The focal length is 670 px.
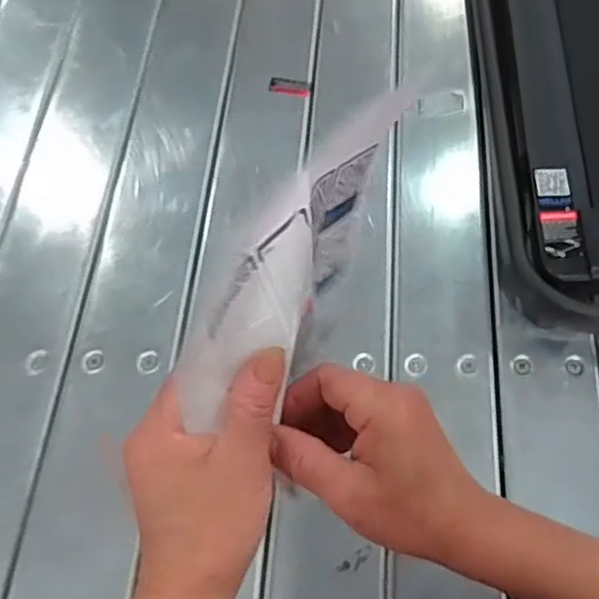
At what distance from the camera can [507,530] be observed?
0.295 m

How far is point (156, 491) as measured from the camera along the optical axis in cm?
28.8

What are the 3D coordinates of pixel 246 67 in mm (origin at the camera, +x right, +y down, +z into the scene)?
(-54, -284, 842)

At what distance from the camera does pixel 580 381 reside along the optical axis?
59.2 centimetres

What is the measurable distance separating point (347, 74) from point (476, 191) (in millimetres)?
241

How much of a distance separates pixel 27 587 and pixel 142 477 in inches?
15.34

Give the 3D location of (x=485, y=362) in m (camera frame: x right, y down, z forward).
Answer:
(0.182, 0.060, 0.613)

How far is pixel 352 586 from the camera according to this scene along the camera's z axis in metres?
0.541

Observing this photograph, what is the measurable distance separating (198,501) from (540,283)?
0.407 m

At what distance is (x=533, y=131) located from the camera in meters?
0.660

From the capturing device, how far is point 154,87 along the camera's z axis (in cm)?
84.2

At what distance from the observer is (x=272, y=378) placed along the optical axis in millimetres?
302

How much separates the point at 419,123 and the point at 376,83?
0.090m

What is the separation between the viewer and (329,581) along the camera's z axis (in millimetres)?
547

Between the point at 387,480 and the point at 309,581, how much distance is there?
11.87 inches

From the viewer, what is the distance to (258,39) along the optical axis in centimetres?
86.2

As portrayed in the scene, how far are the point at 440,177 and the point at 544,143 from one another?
0.123 metres

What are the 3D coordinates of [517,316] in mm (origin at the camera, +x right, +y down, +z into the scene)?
(221, 17, 633)
